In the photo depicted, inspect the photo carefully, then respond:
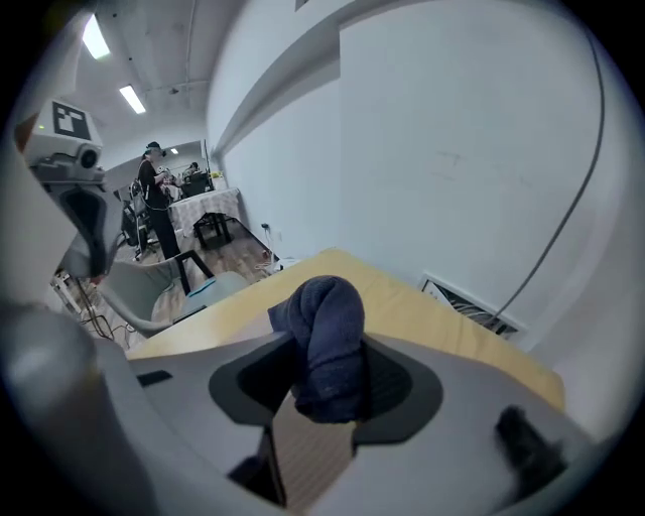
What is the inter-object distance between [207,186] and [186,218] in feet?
5.67

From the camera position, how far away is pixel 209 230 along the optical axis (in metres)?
2.52

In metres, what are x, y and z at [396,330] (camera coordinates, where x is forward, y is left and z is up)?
(0.198, -0.106, -0.107)

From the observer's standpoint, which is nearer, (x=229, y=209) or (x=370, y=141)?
(x=370, y=141)

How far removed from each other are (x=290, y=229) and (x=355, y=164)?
0.75m

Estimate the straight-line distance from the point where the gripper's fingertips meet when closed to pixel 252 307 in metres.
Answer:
0.17

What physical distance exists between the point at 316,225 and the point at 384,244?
448mm

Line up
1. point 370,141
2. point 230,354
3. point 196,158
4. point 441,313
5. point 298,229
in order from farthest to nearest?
point 196,158
point 298,229
point 370,141
point 441,313
point 230,354

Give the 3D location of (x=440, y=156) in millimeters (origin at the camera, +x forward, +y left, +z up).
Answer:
(245, -253, 218)

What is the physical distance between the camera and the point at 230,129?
1.29 metres

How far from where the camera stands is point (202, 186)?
2.50 m

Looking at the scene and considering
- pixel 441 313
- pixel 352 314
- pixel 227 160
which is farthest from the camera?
pixel 227 160

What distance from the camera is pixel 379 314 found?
221 millimetres

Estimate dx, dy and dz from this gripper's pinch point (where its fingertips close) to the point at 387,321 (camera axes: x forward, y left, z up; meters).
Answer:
(0.104, -0.103, -0.045)

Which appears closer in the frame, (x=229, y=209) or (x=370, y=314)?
(x=370, y=314)

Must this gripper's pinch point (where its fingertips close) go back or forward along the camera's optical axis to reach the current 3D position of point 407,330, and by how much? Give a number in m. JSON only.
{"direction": "forward", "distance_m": 0.090}

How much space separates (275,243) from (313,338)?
1469 millimetres

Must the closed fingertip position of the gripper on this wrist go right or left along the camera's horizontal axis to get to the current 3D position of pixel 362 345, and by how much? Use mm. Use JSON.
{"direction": "right", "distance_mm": 29}

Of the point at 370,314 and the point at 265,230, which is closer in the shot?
the point at 370,314

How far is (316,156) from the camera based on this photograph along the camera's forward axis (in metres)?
0.63

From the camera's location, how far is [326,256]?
35.6cm

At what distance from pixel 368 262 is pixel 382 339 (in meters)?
0.46

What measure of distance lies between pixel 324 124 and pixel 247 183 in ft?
4.57

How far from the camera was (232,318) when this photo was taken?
0.21 m

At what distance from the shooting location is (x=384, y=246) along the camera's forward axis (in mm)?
453

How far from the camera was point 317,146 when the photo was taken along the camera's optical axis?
0.60 m

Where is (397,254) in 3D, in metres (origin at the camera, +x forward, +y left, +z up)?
(0.427, -0.219, 0.008)
